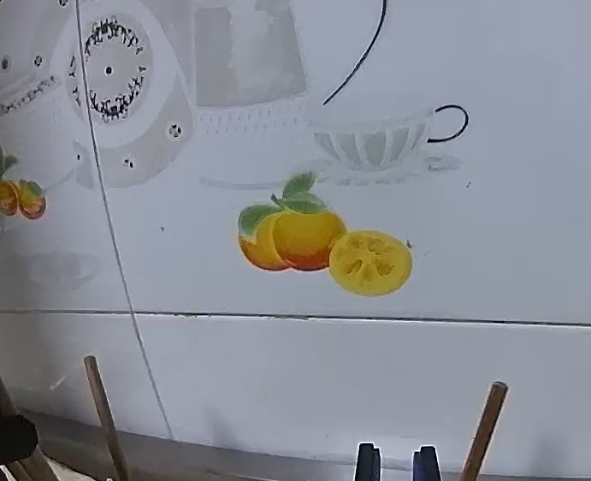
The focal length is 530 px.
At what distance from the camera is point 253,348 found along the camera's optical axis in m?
0.329

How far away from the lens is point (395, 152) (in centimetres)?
25.7

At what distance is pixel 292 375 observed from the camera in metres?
0.325

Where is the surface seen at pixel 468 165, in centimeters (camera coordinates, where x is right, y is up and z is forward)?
(8.2, 3.8, 24.5)

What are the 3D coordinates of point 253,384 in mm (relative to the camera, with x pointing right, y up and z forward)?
(-29, -94, 339)

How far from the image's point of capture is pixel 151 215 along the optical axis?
0.326 metres

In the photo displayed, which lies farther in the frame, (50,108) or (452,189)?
(50,108)

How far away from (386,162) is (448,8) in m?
0.084

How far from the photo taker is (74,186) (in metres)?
0.344

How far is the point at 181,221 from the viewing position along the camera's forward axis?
31.9cm

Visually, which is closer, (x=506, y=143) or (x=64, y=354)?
(x=506, y=143)

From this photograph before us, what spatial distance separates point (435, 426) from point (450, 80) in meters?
0.201

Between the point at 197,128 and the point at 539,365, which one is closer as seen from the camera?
the point at 539,365

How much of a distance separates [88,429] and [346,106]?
1.141ft

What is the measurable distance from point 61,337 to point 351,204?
0.275 meters

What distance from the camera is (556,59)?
213mm

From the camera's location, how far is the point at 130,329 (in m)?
0.366
